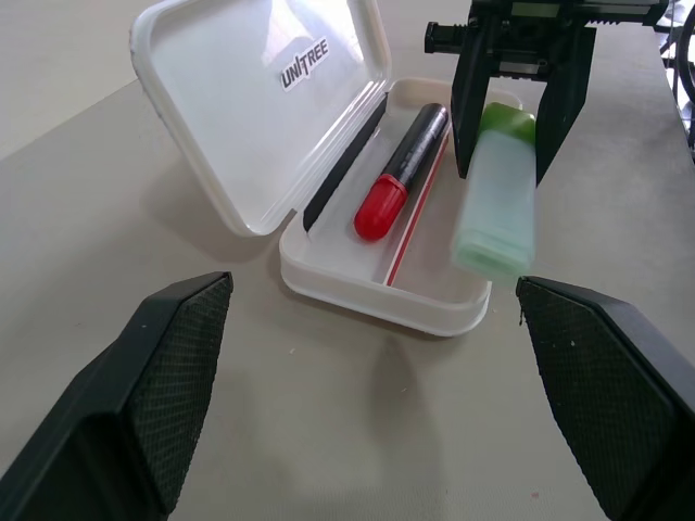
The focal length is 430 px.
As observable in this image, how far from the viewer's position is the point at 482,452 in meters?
0.116

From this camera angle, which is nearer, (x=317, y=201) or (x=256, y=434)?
(x=256, y=434)

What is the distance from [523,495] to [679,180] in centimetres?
17.5

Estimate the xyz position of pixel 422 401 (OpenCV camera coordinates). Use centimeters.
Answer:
(2.3, 4.2, 12.8)

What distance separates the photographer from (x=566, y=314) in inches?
3.18

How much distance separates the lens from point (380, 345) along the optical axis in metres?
0.143

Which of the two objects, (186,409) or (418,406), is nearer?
(186,409)

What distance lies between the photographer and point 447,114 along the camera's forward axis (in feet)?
0.772

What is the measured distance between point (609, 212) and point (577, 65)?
0.061 m

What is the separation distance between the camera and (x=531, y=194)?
0.161 m

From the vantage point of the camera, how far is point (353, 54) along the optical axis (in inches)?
9.34

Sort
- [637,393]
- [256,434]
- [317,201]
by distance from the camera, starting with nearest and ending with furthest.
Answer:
[637,393] → [256,434] → [317,201]

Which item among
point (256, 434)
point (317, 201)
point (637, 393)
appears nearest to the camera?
point (637, 393)

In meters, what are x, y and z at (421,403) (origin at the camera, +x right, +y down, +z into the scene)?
(0.023, 0.042, 0.128)

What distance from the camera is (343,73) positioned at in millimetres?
227

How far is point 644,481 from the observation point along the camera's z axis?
0.060 meters

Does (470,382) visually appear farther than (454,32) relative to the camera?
No

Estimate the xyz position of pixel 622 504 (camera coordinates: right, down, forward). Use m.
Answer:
(0.042, 0.037, 0.064)

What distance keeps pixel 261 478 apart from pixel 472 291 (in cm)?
9.5

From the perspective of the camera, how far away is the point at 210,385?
87mm

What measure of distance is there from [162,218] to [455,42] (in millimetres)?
158

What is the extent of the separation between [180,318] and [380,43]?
241mm

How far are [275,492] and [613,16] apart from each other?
19.7cm
